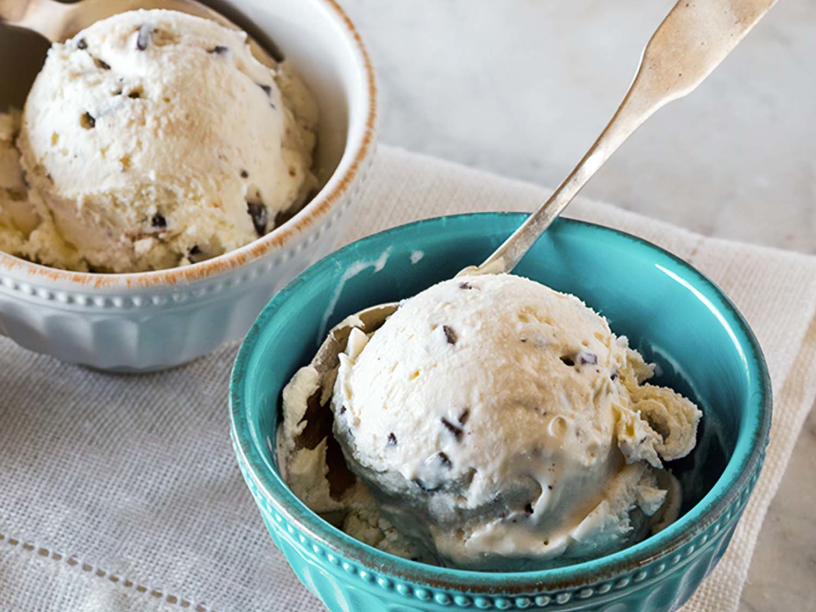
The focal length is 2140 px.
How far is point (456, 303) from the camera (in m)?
0.45
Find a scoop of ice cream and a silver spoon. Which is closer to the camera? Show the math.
Scoop of ice cream: pixel (498, 430), depth ≈ 43.2 cm
Silver spoon: pixel (657, 77), depth ≈ 47.7 cm
Comparison: 43.2 < 47.7
Closer to the camera: scoop of ice cream
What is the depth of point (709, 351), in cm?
45.7
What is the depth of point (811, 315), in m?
0.53
